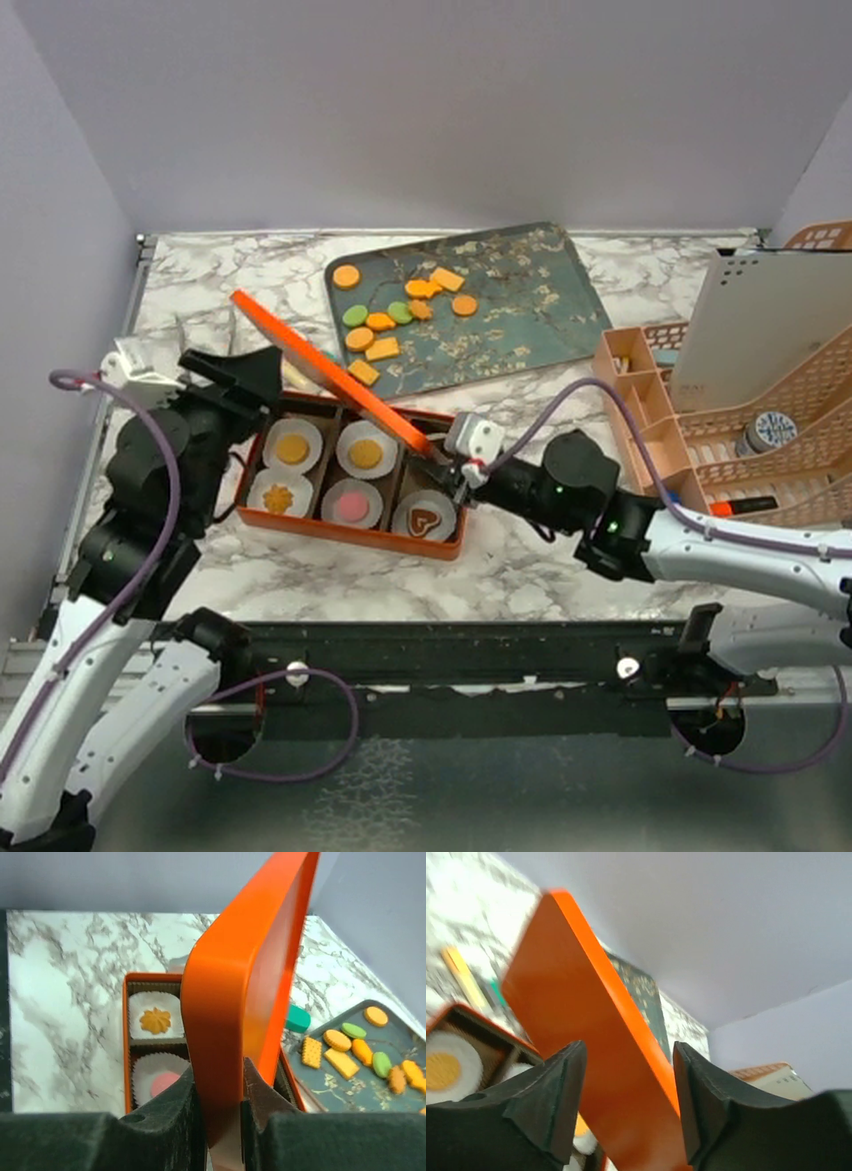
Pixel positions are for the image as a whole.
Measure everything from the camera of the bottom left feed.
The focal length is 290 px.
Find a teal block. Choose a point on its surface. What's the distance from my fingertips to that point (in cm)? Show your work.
Where the fingertips would meet: pixel (227, 1064), depth ≈ 14.9 cm
Teal block: pixel (297, 1019), depth ≈ 49.0 cm
Ahead = object depth − fingertip depth = 49.0 − 14.9 = 34.1 cm
Right of the fingertips ≈ 10.6 cm
Down from the fingertips ≈ -3.2 cm
Straight-line distance = √(ahead² + right² + down²) = √(34.1² + 10.6² + (-3.2)²) = 35.9 cm
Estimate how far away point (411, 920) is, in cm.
61.1
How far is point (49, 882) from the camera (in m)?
0.509
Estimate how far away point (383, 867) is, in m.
0.640
